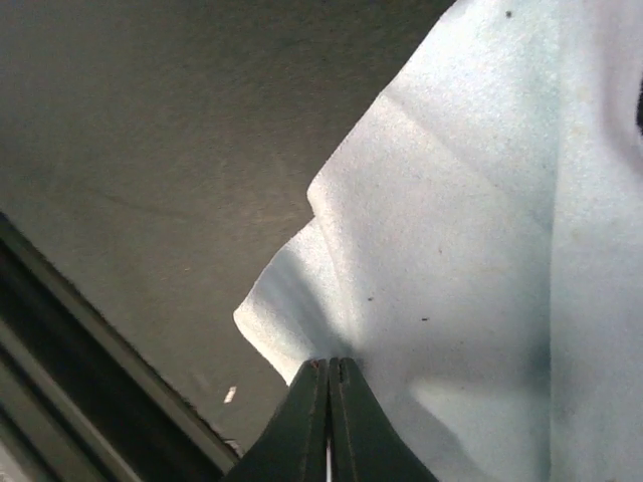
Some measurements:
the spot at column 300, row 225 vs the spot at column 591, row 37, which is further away the spot at column 300, row 225
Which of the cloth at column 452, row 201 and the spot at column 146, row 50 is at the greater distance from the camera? the spot at column 146, row 50
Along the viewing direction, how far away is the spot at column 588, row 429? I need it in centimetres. 7.6 cm
